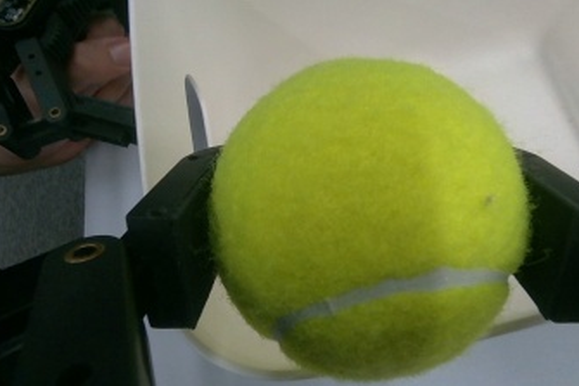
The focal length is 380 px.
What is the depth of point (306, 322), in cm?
6.7
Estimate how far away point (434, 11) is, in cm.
27.5
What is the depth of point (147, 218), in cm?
7.0
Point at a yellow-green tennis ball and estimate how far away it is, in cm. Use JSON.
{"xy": [369, 206], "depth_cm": 6.3}
